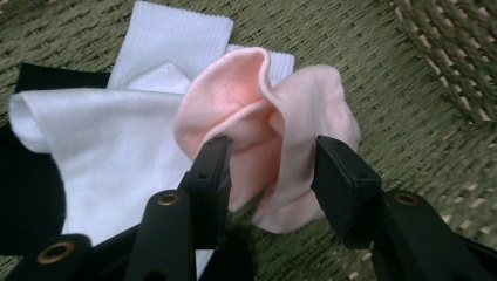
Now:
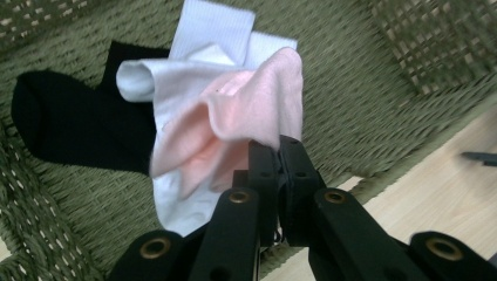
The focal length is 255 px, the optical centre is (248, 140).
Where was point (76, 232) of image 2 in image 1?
out of view
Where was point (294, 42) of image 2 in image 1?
[290, 58]
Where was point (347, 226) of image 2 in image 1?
on the gripper
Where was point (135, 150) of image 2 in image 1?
[38, 233]
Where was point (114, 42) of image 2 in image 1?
[27, 67]
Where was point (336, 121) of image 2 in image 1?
hidden
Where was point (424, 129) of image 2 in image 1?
out of view
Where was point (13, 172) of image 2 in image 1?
out of view
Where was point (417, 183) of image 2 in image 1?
hidden
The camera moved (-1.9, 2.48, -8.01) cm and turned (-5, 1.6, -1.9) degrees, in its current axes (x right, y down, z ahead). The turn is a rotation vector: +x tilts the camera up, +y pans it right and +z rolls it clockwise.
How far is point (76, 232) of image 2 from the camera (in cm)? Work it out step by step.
In image 1: out of view, so can't triangulate
Depth by eye ≈ 23.0 cm
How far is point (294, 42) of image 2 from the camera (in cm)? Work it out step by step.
In image 1: (290, 58)
Lens distortion: small
Corrected for the turn = (290, 58) rotated by (5, -1.6, 1.9) degrees = (287, 34)
Disparity in y = 34 − 42 = -8 px, too small to triangulate
Depth by eye ≈ 25.7 cm
